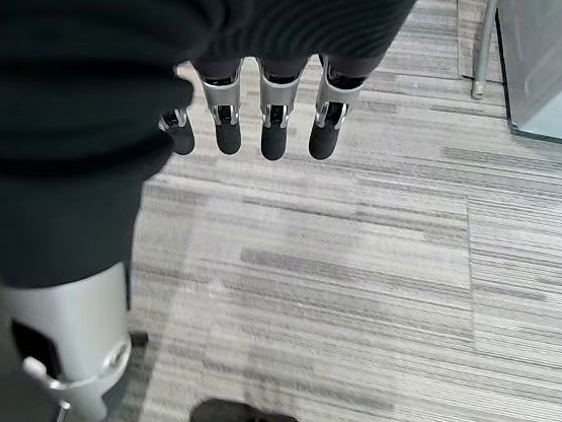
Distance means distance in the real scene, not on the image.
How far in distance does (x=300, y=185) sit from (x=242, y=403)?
0.43 metres

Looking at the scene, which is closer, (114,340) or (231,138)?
(114,340)

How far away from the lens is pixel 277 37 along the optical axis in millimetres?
76

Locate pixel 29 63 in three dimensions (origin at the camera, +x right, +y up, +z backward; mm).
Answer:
(-34, 20, -42)

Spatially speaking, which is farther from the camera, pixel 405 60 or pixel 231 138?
pixel 405 60

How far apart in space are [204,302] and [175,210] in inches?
8.23

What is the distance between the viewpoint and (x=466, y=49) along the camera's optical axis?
33.69 inches

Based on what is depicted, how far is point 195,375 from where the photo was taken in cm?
54.1

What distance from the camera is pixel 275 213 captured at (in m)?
0.67

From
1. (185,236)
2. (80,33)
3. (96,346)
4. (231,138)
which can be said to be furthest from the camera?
(185,236)

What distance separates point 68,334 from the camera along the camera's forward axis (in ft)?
0.20

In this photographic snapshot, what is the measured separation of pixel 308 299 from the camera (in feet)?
1.96

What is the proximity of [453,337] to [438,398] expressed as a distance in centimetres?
10.3

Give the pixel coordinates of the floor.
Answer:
[345,273]

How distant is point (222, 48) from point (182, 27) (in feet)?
0.08

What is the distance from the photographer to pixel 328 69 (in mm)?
104

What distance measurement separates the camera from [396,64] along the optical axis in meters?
0.84

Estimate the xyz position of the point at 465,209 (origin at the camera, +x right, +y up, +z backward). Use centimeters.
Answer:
(36.3, 0.1, -67.6)
